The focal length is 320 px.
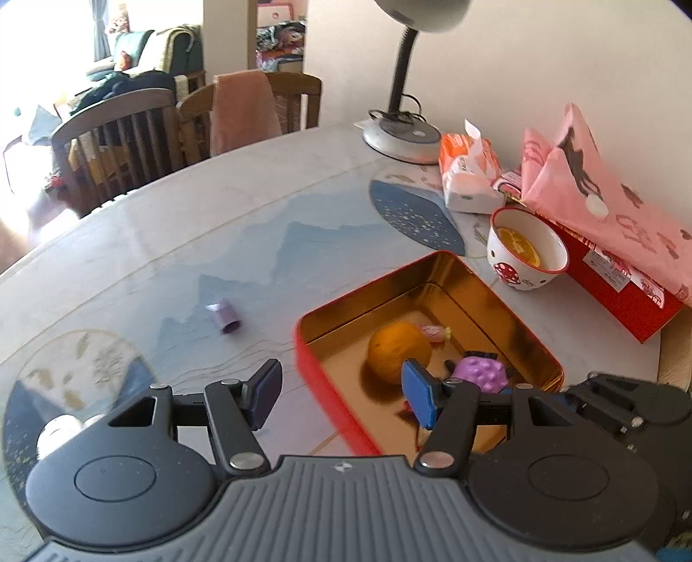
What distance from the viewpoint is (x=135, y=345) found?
0.278 meters

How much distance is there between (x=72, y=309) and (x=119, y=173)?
0.850 metres

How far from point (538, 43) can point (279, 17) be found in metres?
4.863

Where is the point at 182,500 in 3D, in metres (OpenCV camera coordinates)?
(-0.029, 0.039, 0.044)

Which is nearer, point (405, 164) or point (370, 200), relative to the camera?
point (370, 200)

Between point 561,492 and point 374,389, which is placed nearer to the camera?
point 561,492

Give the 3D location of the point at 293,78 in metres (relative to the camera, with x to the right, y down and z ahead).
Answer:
(-0.145, -0.617, 0.804)

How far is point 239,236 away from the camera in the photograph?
0.385 meters

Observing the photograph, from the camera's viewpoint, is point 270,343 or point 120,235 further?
point 120,235

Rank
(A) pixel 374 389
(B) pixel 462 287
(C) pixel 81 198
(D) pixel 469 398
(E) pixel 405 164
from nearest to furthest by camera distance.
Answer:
1. (D) pixel 469 398
2. (A) pixel 374 389
3. (B) pixel 462 287
4. (E) pixel 405 164
5. (C) pixel 81 198

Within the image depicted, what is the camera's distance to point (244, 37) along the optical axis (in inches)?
57.50

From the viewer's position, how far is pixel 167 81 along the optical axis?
128.3 cm

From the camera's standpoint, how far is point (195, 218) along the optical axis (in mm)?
399

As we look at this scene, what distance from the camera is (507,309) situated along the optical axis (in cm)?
27.4

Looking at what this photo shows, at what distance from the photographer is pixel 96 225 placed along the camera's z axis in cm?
37.7

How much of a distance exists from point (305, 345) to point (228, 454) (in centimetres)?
17.2

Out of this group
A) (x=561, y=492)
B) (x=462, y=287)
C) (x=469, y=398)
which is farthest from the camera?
(x=462, y=287)

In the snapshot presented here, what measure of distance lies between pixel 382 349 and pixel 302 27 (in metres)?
3.674

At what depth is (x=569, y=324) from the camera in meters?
0.350

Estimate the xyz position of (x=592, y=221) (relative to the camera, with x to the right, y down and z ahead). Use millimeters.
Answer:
(295, -79, 293)

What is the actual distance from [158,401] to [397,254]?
0.342 meters

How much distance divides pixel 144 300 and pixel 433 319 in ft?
1.043

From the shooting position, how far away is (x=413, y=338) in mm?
250
